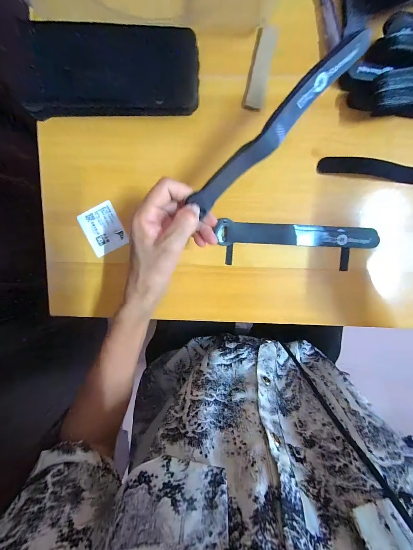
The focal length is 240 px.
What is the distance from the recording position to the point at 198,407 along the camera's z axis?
23.2 centimetres

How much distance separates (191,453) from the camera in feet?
0.623

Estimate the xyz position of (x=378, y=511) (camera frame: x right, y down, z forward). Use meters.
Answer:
(0.123, 0.170, 0.169)

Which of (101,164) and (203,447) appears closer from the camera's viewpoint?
(203,447)

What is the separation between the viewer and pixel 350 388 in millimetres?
278

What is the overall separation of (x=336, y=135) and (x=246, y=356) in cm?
29.9

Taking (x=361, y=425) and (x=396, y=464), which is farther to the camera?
(x=361, y=425)

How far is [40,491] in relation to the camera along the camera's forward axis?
7.37 inches

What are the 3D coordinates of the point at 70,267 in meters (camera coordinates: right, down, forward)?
(-0.182, -0.010, 0.314)

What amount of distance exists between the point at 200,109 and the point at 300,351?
0.357 m

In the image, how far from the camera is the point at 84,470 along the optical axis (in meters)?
0.217

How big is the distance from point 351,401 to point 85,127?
44.7cm

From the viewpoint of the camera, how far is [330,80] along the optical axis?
19.8 cm

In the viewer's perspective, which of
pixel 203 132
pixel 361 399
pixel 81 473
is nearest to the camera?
pixel 81 473

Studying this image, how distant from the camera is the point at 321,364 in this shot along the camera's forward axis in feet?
1.075

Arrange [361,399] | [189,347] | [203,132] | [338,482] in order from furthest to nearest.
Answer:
1. [189,347]
2. [203,132]
3. [361,399]
4. [338,482]

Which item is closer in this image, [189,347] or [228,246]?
[228,246]

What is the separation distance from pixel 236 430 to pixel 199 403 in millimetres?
43

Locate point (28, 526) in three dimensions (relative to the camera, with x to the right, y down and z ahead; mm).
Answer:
(-124, 176, 164)

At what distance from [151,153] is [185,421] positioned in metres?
0.308

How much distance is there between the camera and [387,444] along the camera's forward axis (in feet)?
0.706

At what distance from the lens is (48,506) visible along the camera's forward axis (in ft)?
0.587

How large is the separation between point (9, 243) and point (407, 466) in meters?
0.596
